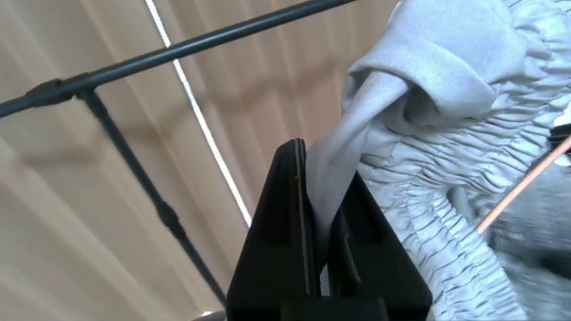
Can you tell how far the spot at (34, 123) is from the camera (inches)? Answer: Approximately 24.4 in.
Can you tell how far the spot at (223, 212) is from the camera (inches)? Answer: Approximately 34.7 in.
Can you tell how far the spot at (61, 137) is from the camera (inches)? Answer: Approximately 25.5 in.
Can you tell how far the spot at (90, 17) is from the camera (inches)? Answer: Approximately 22.2 in.
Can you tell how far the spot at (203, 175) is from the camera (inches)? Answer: Approximately 31.3 in.
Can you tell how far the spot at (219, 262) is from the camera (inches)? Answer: Approximately 39.6 in.
